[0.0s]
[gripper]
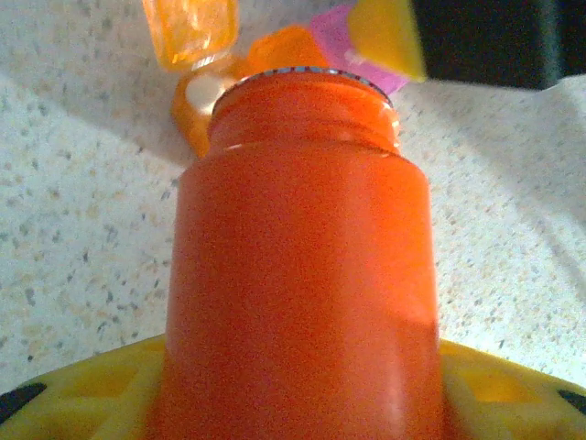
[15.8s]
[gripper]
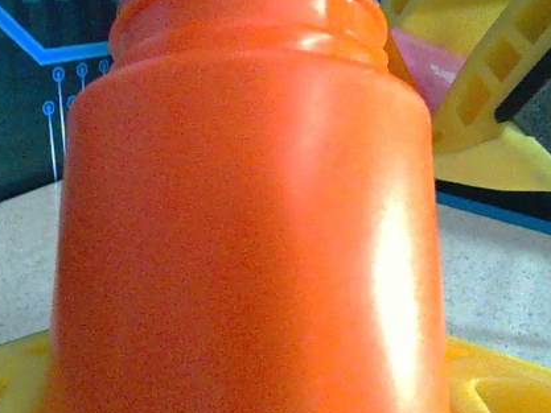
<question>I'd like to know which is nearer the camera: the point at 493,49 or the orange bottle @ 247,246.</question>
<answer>Should be the orange bottle @ 247,246.</answer>
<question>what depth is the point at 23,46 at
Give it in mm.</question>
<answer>Looks like 544 mm.</answer>
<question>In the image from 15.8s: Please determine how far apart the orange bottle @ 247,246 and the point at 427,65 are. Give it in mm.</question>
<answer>Roughly 123 mm in a straight line.</answer>
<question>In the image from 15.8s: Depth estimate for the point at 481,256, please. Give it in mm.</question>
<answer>It's about 540 mm away.</answer>
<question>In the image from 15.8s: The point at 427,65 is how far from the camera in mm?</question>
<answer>155 mm or so.</answer>
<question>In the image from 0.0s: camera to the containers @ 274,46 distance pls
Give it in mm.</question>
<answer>Around 123 mm.</answer>
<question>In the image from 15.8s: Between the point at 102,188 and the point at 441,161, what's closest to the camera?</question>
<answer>I'd say the point at 102,188.</answer>
